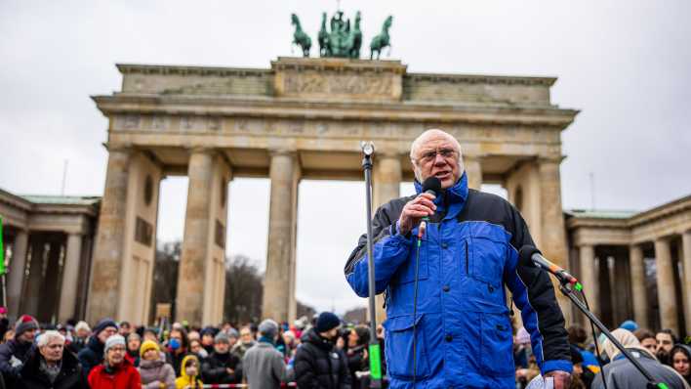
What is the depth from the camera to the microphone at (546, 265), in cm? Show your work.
Edges: (519, 249), (582, 288)
Physical size across the line of sight ≈ 39.9 cm
Size in pixels = √((582 - 519)² + (288 - 249)²) = 74 px
Focal length ≈ 590 px
Distance from the camera = focal length · physical size / size in pixels = 590 · 39.9 / 74 = 318.1 cm
